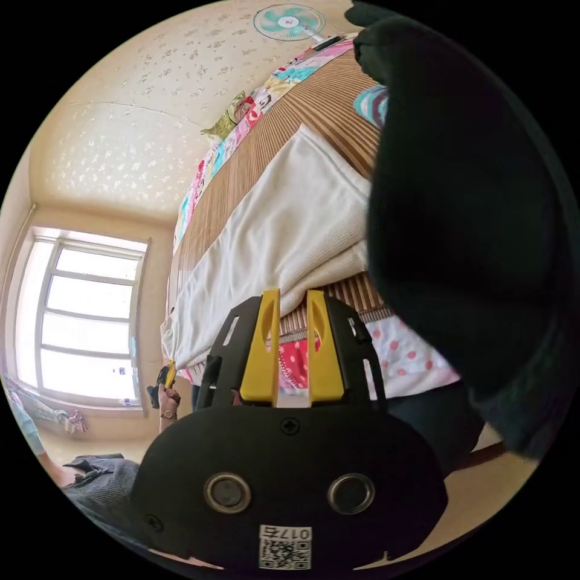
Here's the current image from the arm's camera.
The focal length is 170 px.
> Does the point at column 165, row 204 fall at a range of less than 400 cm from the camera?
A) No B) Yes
B
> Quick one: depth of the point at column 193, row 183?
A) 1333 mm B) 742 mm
A
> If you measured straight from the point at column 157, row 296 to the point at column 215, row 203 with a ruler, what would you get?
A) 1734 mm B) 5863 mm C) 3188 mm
A
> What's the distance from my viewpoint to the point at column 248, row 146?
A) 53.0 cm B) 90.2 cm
A
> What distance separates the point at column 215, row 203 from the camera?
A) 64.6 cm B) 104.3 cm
A
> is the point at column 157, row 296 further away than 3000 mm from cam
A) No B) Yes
A
